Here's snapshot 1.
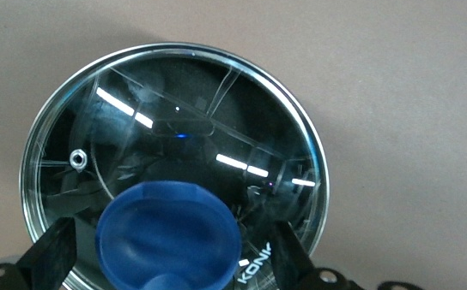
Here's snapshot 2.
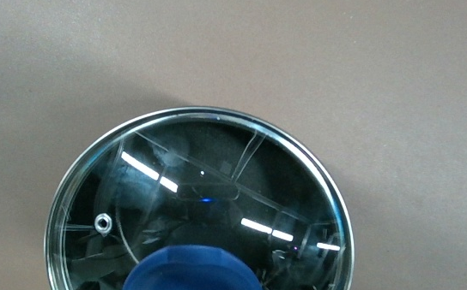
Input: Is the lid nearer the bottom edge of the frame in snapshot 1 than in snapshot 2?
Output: no
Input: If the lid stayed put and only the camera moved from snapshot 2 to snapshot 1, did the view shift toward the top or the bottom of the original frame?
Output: the bottom
